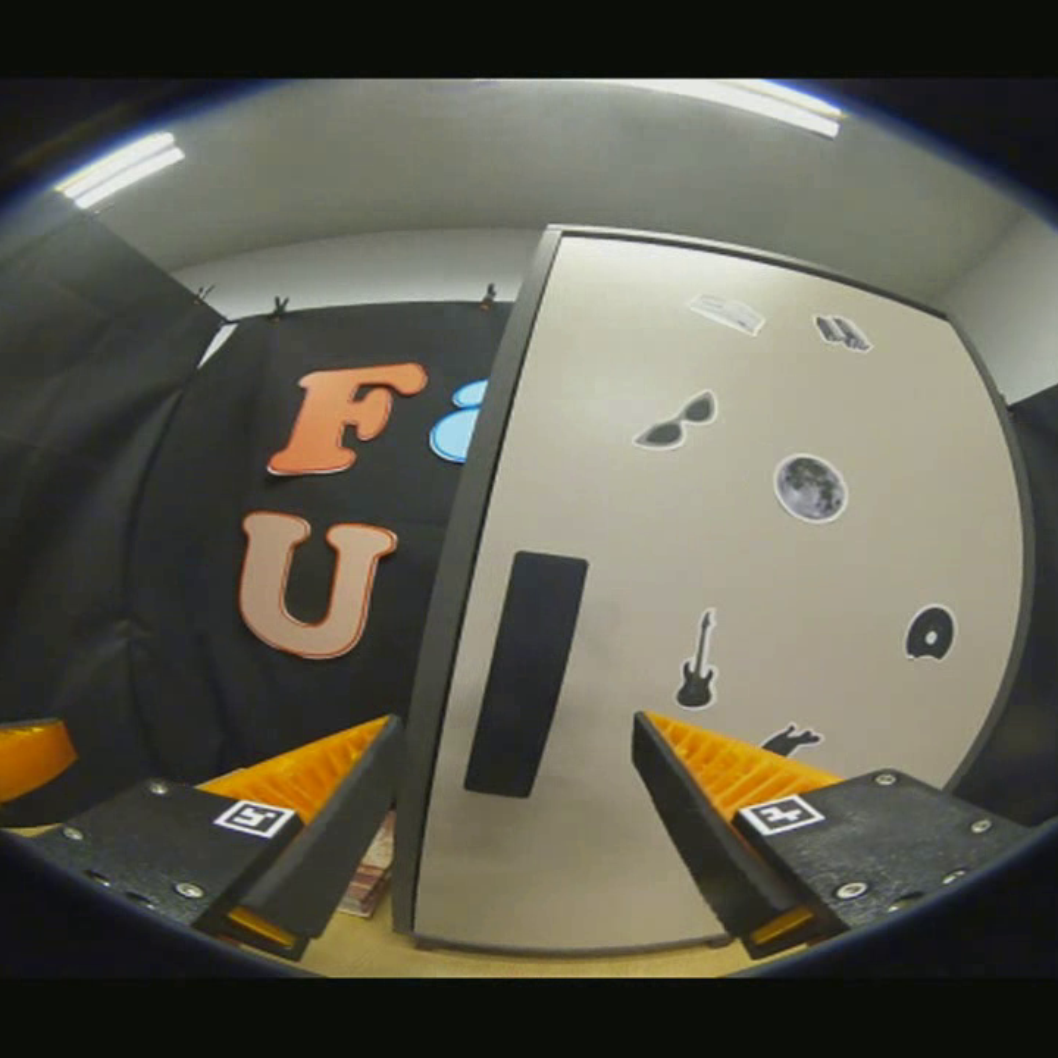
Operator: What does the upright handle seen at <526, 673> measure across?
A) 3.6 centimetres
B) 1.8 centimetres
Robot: A)
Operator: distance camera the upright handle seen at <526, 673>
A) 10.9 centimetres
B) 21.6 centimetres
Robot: B)
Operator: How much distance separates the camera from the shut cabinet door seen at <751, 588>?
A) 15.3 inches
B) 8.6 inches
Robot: B)
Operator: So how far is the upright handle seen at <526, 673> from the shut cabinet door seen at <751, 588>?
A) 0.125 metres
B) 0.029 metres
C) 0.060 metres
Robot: A)
